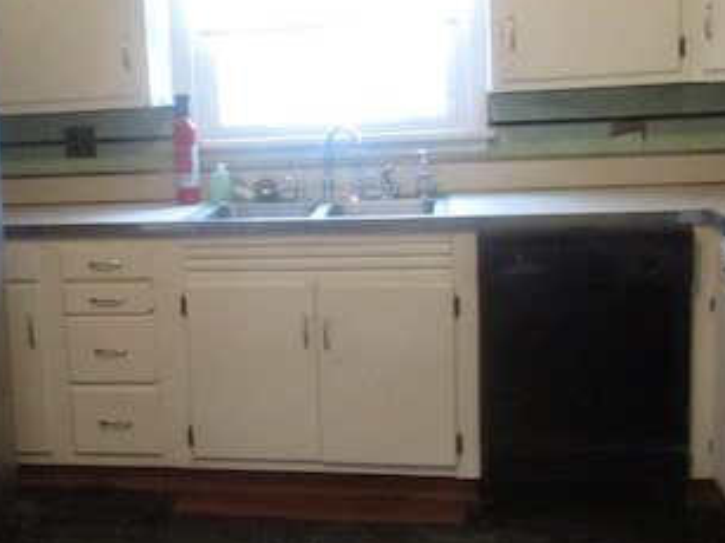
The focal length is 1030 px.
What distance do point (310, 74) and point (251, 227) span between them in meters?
0.80

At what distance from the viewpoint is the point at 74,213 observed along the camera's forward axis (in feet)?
10.8

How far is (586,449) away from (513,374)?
293 millimetres

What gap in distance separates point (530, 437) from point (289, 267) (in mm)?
843

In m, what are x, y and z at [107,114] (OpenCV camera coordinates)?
(-0.91, -0.56, 3.59)

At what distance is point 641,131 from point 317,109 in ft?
3.54

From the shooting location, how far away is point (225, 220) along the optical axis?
3025 millimetres

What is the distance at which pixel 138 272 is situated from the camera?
3.09 metres

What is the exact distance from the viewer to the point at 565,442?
3017 mm

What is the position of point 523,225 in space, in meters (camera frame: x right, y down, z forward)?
(0.44, -0.13, 2.92)

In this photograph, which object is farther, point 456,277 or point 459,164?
point 459,164

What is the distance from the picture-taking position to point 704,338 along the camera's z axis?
2957 millimetres

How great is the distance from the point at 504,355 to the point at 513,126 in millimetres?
907

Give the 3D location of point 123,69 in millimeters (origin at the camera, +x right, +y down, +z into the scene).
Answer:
(-789, -669, 3322)

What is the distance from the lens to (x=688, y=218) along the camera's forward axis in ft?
9.58

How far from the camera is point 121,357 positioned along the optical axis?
10.3 ft

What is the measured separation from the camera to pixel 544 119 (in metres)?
3.51

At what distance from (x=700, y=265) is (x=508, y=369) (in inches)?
23.2

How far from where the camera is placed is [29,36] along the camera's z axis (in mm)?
3315

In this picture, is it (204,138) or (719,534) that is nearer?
(719,534)
